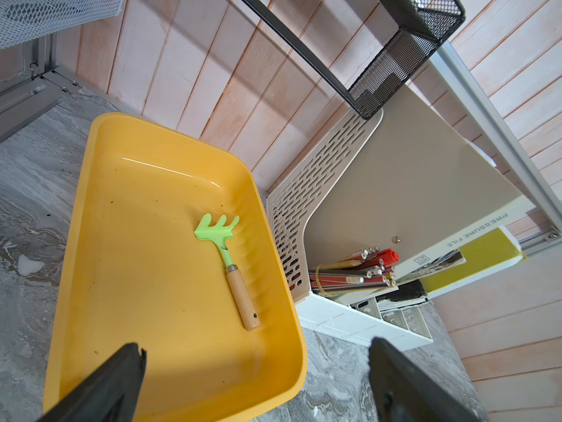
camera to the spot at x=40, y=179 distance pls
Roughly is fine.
Its depth is about 25 centimeters.

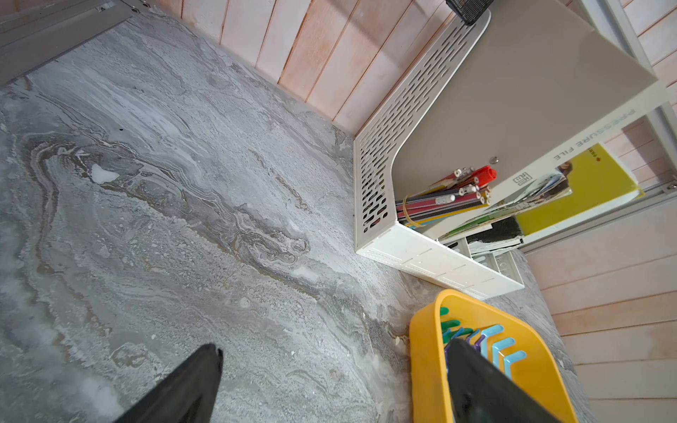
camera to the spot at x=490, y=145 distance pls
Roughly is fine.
Its depth is about 26 centimeters.

